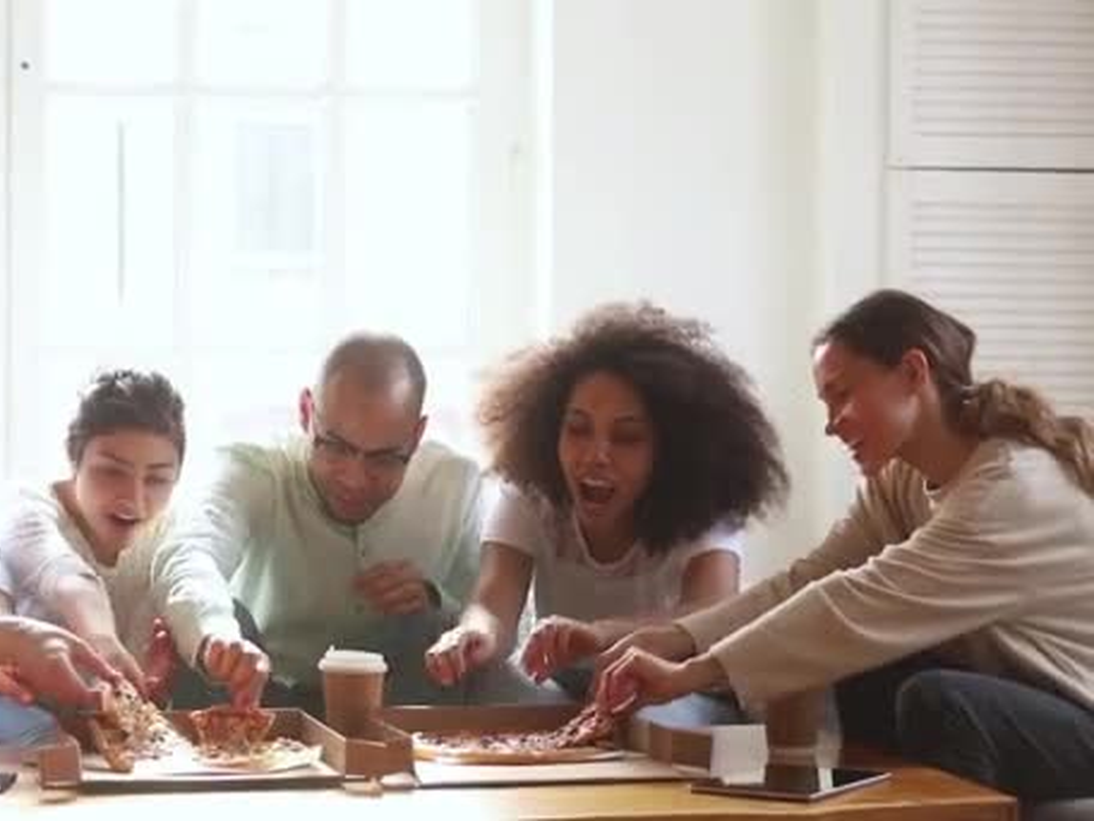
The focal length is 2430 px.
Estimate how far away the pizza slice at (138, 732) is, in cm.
285.2
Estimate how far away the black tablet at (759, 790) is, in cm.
271.7
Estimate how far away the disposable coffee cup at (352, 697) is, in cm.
296.7
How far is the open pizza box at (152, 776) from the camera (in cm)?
268.8
